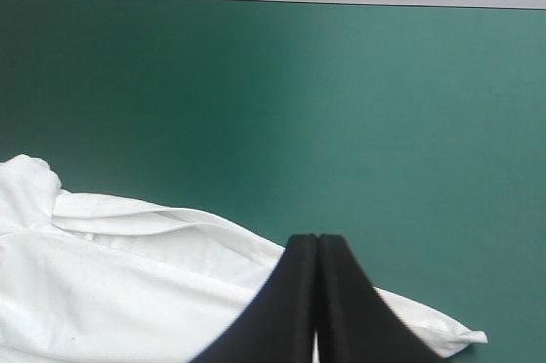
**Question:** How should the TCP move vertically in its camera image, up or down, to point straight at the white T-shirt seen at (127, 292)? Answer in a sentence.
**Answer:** In my own camera frame, to point at the white T-shirt seen at (127, 292) I have to go down.

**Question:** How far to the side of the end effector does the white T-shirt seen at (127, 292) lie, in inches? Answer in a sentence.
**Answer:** To line the gripper up with the white T-shirt seen at (127, 292), it needs to move 6.7 in left.

